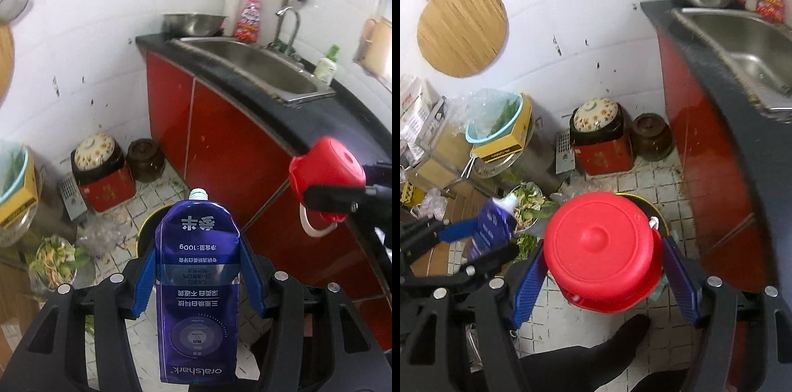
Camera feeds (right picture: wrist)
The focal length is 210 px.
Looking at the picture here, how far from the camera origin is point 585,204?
0.099m

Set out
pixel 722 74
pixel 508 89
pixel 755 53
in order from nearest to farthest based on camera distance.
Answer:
1. pixel 722 74
2. pixel 755 53
3. pixel 508 89

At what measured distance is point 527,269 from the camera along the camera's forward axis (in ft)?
0.287

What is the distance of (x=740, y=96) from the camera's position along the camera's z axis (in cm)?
21.2

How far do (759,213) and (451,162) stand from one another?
1223mm

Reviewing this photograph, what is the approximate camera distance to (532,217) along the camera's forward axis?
867 millimetres

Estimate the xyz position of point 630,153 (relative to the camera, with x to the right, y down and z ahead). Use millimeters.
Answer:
(169, -213, 1000)

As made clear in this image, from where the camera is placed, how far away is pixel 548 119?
3.602 feet

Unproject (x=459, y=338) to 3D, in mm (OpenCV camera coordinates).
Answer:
(-58, 59, 56)

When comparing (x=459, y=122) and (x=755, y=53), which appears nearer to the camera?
(x=755, y=53)

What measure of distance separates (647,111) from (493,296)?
1138mm

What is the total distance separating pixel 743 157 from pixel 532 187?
841 millimetres

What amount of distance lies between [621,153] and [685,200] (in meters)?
0.385

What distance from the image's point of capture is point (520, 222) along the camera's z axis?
0.874m

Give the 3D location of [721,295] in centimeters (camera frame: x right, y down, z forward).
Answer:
(4.7, 3.9, 6.1)

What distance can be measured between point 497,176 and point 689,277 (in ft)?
3.273

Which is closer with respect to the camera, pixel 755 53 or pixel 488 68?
pixel 755 53

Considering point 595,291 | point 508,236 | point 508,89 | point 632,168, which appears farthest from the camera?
point 632,168

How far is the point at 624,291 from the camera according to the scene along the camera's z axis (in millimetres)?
85

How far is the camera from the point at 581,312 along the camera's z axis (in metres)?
0.869

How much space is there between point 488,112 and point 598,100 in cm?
50.1

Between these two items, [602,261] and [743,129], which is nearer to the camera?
[602,261]

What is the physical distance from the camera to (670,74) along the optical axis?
0.629m
